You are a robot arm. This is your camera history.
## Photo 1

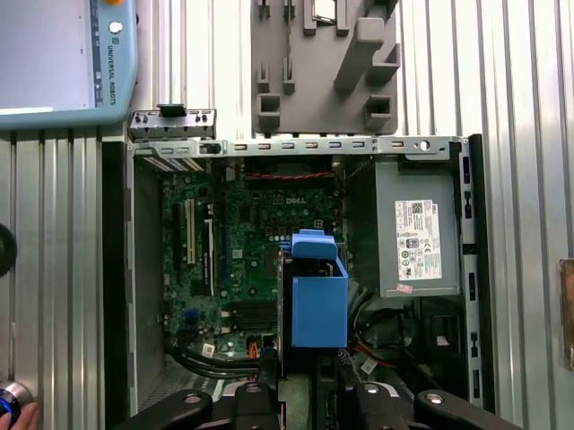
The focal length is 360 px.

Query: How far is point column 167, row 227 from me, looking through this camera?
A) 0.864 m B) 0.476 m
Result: B) 0.476 m
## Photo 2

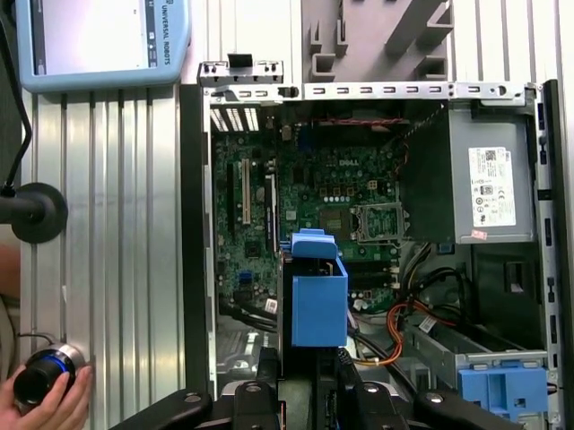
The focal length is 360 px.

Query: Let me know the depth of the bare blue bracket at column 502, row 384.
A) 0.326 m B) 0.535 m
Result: A) 0.326 m
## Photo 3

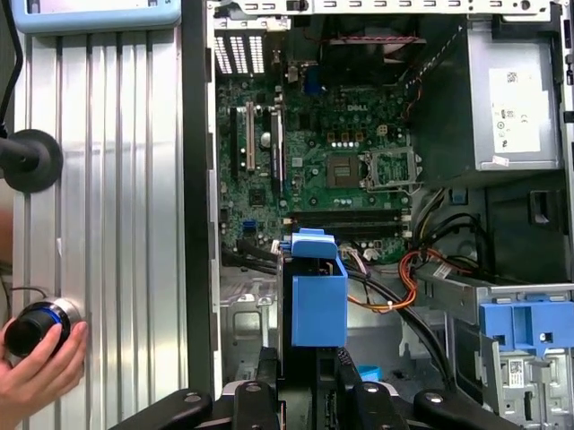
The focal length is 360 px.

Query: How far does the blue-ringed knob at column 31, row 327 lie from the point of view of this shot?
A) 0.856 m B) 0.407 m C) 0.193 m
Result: B) 0.407 m
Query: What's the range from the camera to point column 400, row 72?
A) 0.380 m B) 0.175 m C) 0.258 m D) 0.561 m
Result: A) 0.380 m
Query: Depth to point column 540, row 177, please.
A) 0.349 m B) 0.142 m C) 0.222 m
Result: A) 0.349 m
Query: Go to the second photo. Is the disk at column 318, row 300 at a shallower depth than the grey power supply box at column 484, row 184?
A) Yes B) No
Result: A) Yes
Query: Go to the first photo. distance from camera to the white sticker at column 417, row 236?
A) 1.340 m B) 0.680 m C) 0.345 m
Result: C) 0.345 m
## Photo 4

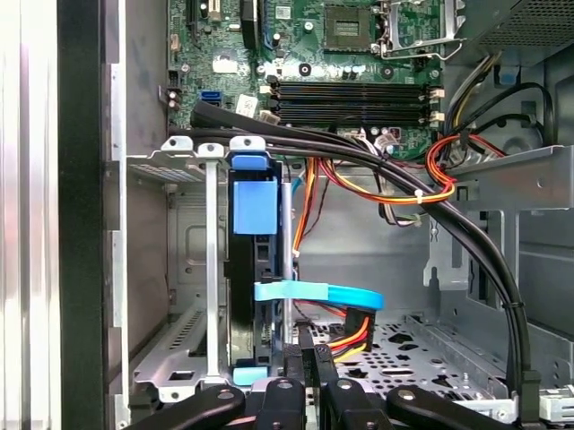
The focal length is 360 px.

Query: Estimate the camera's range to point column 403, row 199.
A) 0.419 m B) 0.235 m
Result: B) 0.235 m
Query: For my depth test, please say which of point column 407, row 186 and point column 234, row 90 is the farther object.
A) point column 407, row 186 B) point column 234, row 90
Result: B) point column 234, row 90
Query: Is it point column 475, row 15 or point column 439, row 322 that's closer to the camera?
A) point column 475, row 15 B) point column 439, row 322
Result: A) point column 475, row 15
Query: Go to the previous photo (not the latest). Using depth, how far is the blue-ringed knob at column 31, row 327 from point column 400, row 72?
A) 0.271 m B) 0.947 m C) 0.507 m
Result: C) 0.507 m
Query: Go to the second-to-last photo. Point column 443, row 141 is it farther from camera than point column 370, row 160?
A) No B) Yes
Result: A) No
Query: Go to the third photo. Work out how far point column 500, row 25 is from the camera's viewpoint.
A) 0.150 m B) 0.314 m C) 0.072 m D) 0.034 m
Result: B) 0.314 m
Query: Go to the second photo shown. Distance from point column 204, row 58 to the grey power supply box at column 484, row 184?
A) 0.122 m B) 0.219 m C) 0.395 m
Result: C) 0.395 m
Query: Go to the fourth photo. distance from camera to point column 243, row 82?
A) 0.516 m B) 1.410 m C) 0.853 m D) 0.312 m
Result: D) 0.312 m
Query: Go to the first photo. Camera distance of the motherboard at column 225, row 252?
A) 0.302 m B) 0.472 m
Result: B) 0.472 m
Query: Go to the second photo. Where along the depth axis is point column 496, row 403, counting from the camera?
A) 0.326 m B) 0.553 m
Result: A) 0.326 m
